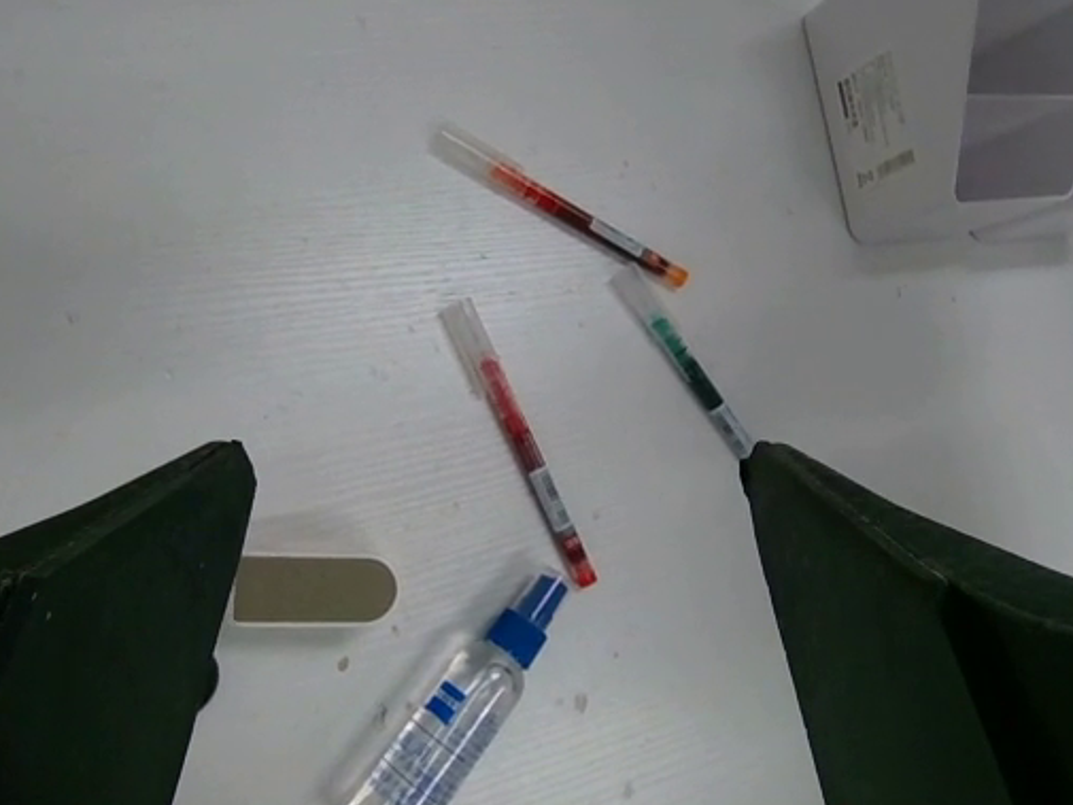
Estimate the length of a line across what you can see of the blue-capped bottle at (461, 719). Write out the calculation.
Actual span ≈ 2.9 cm
Opposite edges: (430, 695), (489, 740)
Apparent span = √((489 - 430)² + (740 - 695)²) = 74 px
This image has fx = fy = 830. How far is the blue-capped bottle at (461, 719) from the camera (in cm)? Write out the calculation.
Distance from the camera = focal length · actual span / apparent span = 830 · 2.9 / 74 = 32.5 cm
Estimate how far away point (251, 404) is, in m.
0.34
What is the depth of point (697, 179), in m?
0.44
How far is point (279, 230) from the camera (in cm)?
35.4
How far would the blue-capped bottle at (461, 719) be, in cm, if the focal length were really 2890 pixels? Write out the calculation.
Distance from the camera = focal length · actual span / apparent span = 2890 · 2.9 / 74 = 113.3 cm
